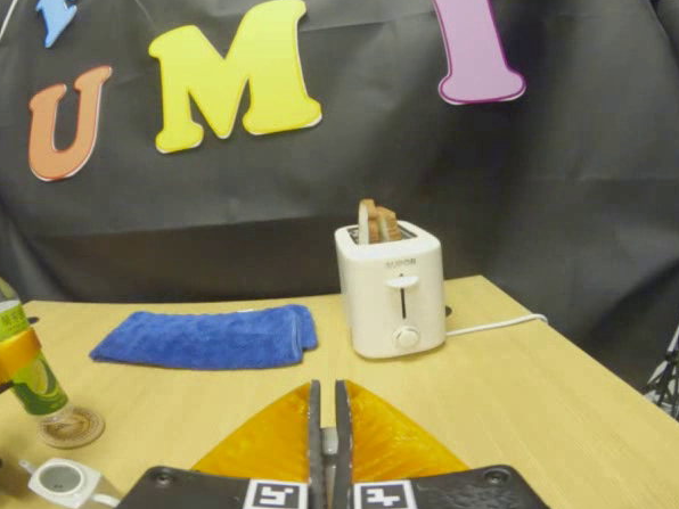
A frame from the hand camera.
### Looking at the white toaster, how wide is it?
A: 59 mm
B: 113 mm
B

### how far is the white toaster located at [391, 271] from the blue towel located at [260, 339] in real life
A: 134 mm
B: 220 mm
C: 82 mm
D: 361 mm
B

### Which is at a greater distance from the camera, the bottle or the blue towel?
A: the blue towel
B: the bottle
A

